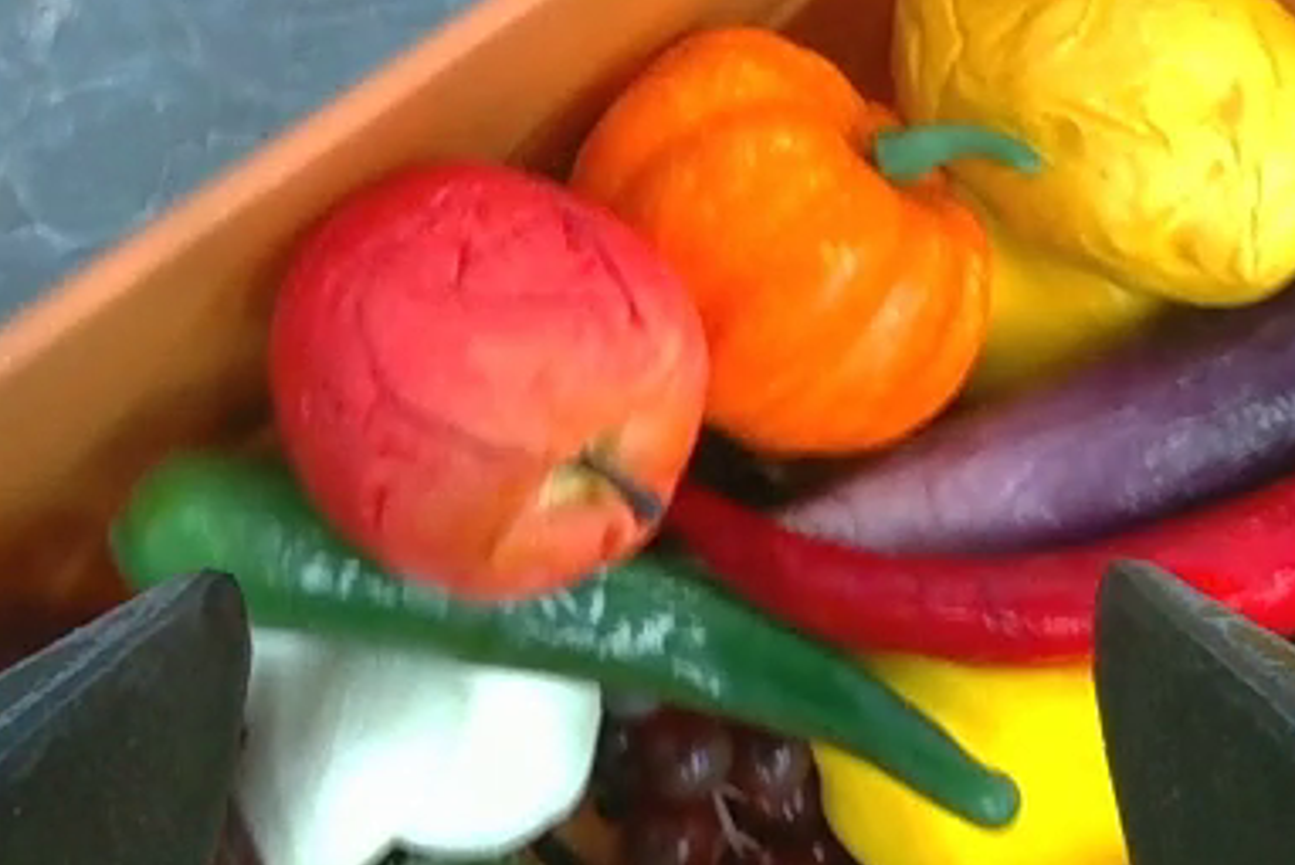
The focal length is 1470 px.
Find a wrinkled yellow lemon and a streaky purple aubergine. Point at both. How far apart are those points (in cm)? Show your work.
Wrinkled yellow lemon: pixel (1096, 35), depth ≈ 25.2 cm
Streaky purple aubergine: pixel (1256, 391), depth ≈ 27.0 cm
Gap across the image ≈ 7.0 cm
Depth gap = 27.0 - 25.2 = 1.8 cm
Distance = √(gap across the image² + depth gap²) = √(7.0² + 1.8²) = 7.2 cm
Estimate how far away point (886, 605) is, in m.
0.260
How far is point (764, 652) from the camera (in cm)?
27.1
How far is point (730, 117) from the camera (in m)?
0.244
